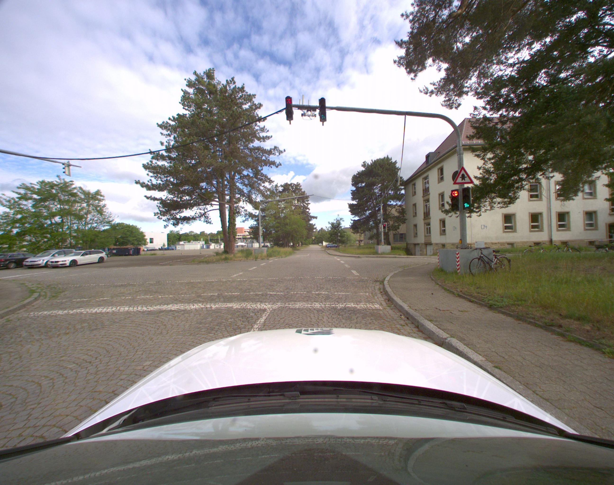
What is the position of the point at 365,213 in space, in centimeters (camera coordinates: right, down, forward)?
(953, -481, 4011)

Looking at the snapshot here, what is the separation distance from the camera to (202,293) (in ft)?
24.8

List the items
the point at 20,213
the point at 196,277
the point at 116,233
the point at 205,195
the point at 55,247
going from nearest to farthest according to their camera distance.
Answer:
the point at 196,277, the point at 205,195, the point at 20,213, the point at 55,247, the point at 116,233

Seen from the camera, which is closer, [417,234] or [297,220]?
[417,234]

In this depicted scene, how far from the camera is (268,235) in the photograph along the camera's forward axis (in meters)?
62.3

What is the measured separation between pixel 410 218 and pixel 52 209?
166ft

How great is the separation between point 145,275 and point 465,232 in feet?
99.1

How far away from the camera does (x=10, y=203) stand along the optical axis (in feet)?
86.2

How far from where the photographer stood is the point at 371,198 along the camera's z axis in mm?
44769

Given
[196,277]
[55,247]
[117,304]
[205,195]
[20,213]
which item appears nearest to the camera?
[117,304]

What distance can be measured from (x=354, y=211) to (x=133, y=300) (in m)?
37.6

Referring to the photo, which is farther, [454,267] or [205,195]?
[205,195]

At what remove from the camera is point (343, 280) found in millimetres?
9280

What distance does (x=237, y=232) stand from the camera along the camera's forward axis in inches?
1052

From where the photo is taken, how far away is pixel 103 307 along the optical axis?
625 cm

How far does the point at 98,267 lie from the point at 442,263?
26.9 meters

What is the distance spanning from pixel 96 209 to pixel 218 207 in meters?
20.3

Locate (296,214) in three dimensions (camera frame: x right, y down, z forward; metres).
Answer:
(-3.80, -6.92, 59.61)

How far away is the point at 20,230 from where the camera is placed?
1015 inches

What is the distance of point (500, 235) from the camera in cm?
2607

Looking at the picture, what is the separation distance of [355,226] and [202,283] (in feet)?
113

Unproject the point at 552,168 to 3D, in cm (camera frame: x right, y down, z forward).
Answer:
(678, -202, 647)

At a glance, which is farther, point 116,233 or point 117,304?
point 116,233
